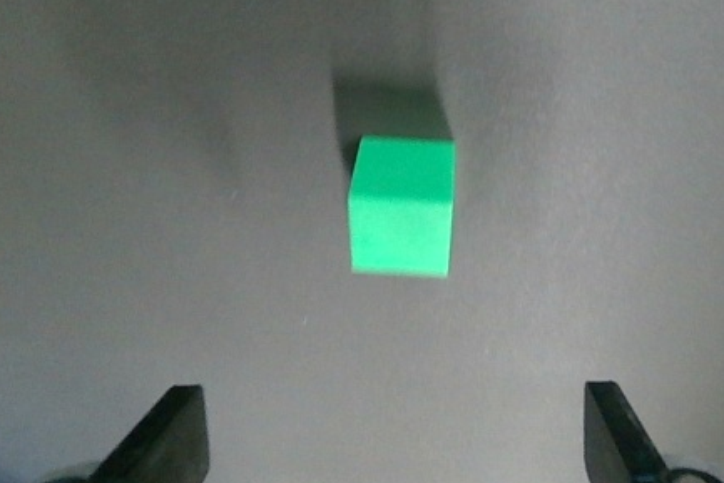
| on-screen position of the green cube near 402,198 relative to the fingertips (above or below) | above |
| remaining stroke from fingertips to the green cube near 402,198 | 5.8cm |
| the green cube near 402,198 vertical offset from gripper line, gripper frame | up: 5.2cm |
